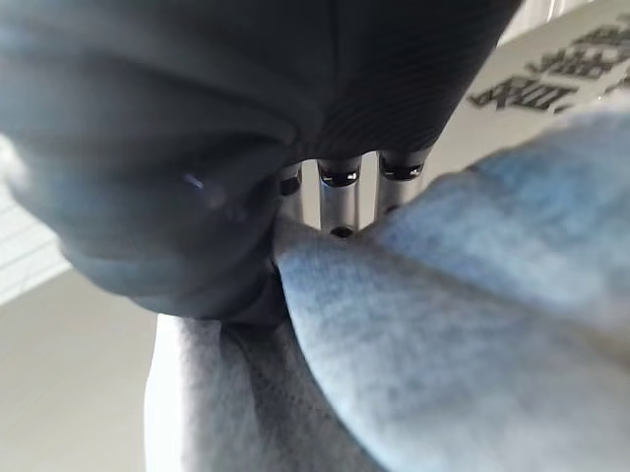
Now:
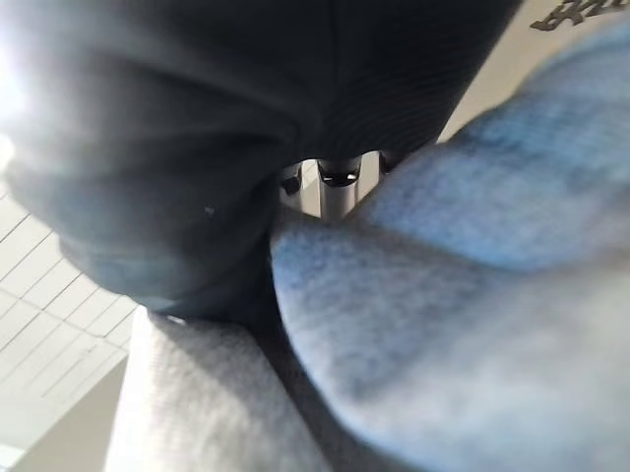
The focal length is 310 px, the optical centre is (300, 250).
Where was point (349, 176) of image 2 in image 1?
on the gripper
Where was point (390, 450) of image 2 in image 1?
out of view
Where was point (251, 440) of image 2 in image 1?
out of view
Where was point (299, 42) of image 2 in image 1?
on the gripper
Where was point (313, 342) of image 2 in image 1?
moved
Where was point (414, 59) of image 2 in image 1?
on the gripper
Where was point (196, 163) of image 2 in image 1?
on the gripper
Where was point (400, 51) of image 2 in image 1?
on the gripper
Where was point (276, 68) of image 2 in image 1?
on the gripper
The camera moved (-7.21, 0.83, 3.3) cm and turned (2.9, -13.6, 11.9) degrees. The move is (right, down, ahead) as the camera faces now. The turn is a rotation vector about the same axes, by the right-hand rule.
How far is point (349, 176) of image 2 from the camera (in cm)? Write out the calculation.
Match in image 1: it moves with the camera, so can't triangulate
Depth by eye: about 12.4 cm
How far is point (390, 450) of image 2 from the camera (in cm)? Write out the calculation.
Match in image 1: out of view, so can't triangulate
Depth by eye: about 6.1 cm
